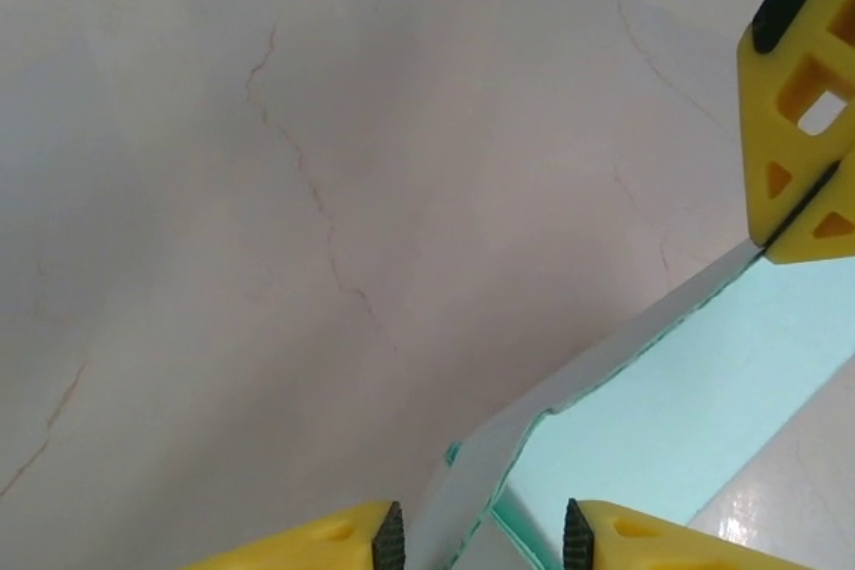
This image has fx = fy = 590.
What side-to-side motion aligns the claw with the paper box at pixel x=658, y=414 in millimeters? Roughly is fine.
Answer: Right: 38 millimetres.
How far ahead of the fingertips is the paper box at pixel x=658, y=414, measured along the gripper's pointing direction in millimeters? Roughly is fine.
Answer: Around 37 millimetres.
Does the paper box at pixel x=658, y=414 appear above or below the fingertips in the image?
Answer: Above.
